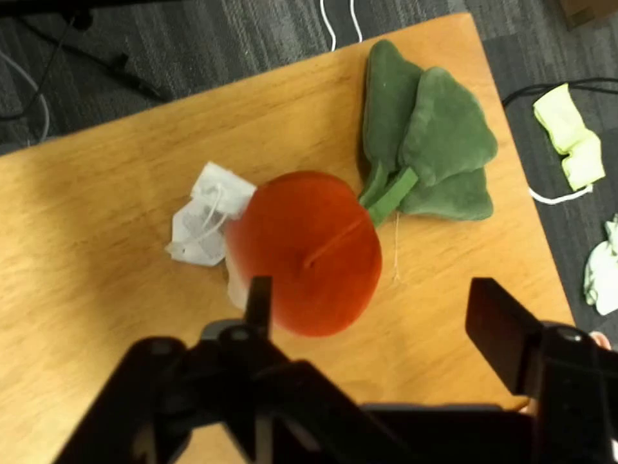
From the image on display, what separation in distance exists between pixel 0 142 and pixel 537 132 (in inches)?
58.62

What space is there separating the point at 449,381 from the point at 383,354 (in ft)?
0.18

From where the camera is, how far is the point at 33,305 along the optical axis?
22.0 centimetres

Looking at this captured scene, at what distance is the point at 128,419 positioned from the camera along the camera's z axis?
3.46 inches

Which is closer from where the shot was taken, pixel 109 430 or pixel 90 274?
pixel 109 430

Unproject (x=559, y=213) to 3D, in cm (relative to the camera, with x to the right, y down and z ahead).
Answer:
(80.1, -5.9, 155.9)

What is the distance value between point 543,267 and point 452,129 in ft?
0.42

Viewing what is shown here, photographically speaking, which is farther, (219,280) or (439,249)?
(439,249)

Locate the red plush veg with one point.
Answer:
[322,258]

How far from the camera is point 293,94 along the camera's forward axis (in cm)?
27.5

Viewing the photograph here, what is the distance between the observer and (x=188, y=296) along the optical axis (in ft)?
0.82

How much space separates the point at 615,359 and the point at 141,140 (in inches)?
8.53

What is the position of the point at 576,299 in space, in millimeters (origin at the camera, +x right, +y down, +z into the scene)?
(879, 222, 1601)

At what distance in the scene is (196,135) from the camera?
25.2 cm

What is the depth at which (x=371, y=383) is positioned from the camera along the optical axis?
0.959ft

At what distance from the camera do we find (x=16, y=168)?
218 millimetres

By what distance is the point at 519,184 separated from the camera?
1.123ft
